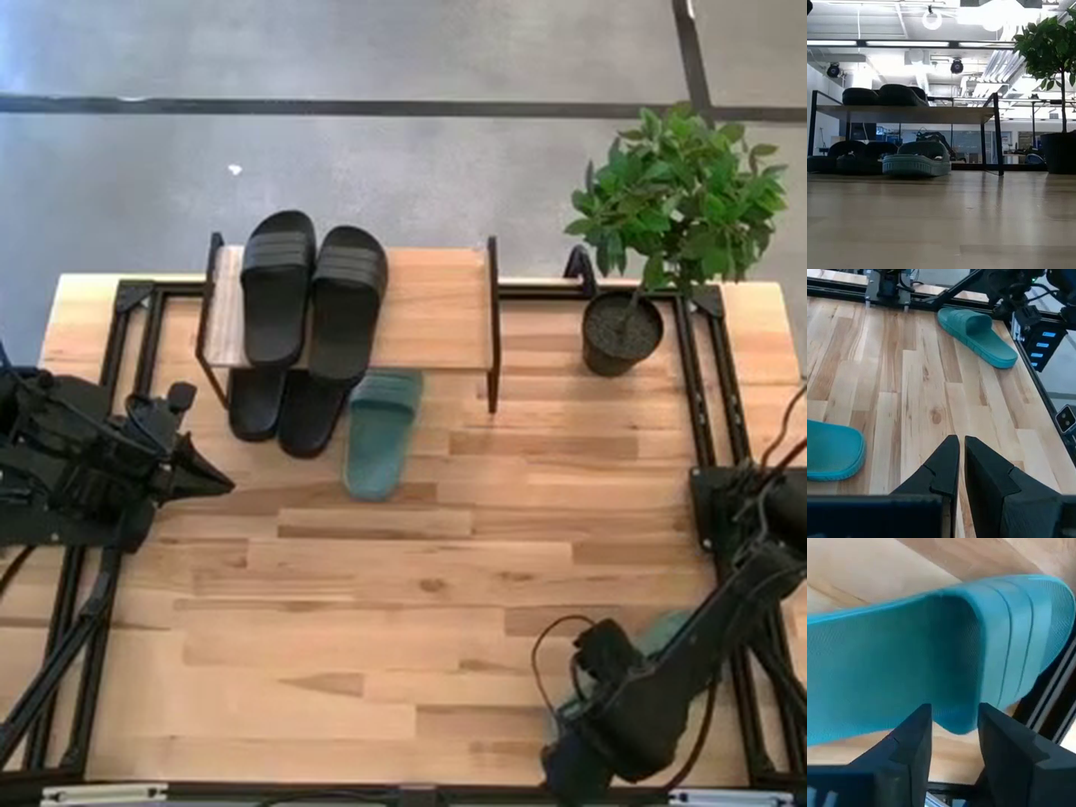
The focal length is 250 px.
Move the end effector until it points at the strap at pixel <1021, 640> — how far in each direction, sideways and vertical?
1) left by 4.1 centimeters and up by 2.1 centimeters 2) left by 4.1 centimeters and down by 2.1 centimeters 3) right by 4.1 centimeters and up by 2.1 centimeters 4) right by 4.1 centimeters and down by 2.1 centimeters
3)
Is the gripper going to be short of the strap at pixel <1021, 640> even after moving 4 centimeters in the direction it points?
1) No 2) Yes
2)
